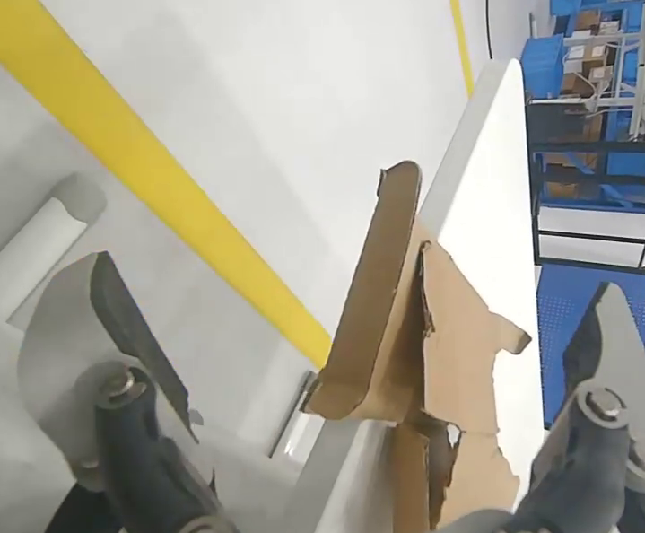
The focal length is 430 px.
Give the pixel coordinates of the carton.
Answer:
(395,321)

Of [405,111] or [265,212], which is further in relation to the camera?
[405,111]

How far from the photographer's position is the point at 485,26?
200.4cm

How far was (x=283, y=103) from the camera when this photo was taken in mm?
961

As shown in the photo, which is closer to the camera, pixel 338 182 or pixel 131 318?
pixel 131 318

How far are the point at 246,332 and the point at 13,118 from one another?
1.842 feet

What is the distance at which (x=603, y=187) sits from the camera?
9.284 ft

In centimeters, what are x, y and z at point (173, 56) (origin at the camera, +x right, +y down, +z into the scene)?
(-24.9, -35.2, 73.5)

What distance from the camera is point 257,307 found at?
980mm

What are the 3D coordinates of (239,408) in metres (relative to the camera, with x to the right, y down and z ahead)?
(-0.182, 0.315, 0.973)

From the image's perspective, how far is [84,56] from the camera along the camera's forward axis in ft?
2.058

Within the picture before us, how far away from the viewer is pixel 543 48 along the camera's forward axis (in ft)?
8.892

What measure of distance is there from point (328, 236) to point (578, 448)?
110.2cm

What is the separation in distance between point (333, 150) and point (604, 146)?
1.976 m

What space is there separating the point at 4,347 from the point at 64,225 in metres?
0.172

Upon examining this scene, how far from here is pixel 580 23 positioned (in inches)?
133.85

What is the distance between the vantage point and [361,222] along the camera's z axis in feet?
4.256

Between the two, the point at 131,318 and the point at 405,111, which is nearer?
the point at 131,318
